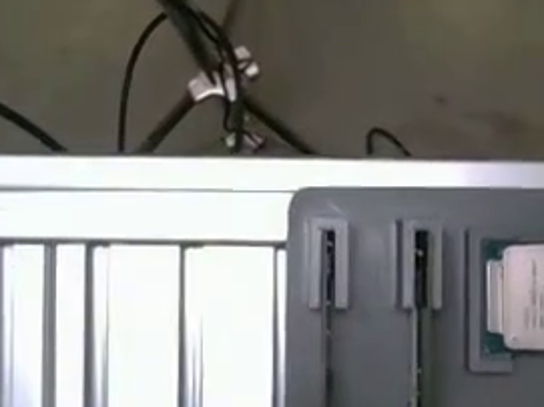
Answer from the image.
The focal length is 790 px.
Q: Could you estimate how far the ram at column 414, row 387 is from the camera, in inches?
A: 12.2 inches.
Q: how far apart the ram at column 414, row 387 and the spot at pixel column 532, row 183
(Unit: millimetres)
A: Best guess: 100 millimetres.
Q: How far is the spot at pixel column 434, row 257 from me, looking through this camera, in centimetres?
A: Roughly 29.9 centimetres.
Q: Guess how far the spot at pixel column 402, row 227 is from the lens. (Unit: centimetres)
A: Around 30.5 centimetres.
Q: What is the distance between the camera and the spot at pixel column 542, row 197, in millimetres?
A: It's 323 millimetres away.
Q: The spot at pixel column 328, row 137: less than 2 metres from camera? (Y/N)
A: Y.
